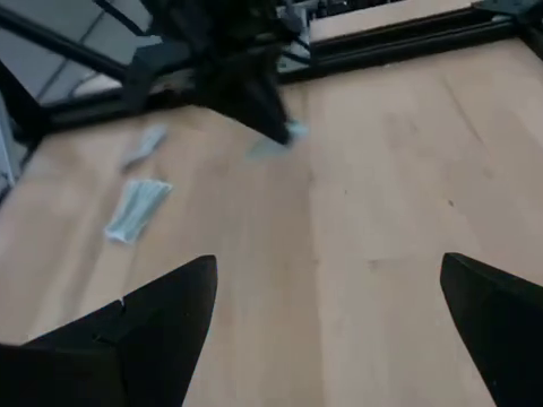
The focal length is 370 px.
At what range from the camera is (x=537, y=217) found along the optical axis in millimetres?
301

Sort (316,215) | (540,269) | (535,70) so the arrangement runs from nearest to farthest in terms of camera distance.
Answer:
(540,269)
(316,215)
(535,70)

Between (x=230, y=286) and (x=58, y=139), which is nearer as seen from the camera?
(x=230, y=286)

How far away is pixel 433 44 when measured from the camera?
0.491 m

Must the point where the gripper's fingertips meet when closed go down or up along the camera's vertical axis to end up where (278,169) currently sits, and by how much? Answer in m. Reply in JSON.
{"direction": "up", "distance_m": 0.059}

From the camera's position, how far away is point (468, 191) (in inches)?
13.26

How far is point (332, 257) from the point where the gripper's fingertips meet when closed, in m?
0.228

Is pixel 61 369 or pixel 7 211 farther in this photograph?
pixel 7 211

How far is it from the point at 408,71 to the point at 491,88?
0.352ft

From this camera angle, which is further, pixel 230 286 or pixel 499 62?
pixel 499 62

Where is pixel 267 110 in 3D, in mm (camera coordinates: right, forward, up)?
(-3, 293, 74)

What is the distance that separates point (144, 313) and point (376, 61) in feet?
1.713

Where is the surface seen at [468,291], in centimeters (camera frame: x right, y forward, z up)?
(4.9, 8.8, -2.2)

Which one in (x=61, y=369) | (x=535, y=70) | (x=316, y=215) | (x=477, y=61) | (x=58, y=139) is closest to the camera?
(x=61, y=369)

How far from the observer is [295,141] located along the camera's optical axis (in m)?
0.448

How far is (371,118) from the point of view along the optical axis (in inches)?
17.37

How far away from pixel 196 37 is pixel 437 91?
1.035ft

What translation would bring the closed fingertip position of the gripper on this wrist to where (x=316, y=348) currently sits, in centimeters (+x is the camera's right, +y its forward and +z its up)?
(1.8, 17.3, -9.3)

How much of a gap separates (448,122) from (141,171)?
38.2 cm

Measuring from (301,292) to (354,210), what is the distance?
0.098m

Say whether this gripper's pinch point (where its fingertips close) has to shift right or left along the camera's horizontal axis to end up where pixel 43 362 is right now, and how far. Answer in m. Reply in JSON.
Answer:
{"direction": "left", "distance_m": 0.044}

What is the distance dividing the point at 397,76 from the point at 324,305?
1.114 ft

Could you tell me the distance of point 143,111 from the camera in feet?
1.891

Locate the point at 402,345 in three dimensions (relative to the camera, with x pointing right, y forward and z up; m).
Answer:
(0.098, 0.266, -0.106)

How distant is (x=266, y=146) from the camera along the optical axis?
1.501 feet

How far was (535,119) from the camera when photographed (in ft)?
1.225

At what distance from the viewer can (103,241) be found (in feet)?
1.377
